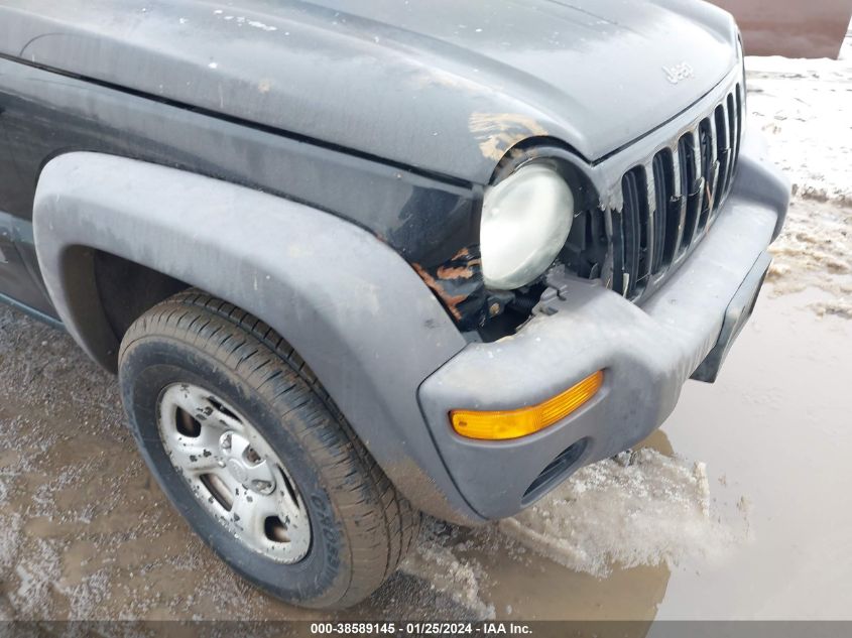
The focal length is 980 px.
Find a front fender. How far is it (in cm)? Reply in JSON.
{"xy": [266, 282], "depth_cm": 160.7}
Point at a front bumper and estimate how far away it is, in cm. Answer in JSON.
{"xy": [609, 348], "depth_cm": 169.0}
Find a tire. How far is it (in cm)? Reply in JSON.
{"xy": [276, 437], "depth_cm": 176.7}
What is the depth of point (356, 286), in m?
1.590
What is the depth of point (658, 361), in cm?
173.1
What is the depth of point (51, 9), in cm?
195.7
